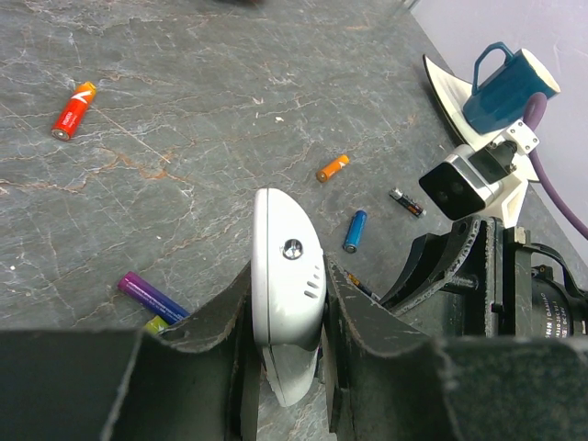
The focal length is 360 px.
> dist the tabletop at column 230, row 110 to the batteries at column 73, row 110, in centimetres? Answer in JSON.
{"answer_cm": 11.8}
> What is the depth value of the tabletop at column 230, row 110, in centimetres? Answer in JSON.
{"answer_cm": 29.6}
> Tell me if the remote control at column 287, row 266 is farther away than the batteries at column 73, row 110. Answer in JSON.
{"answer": false}
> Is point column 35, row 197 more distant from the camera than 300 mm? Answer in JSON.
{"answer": false}
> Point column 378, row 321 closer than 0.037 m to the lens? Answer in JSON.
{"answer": false}
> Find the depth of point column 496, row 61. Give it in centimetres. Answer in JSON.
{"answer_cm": 66.2}
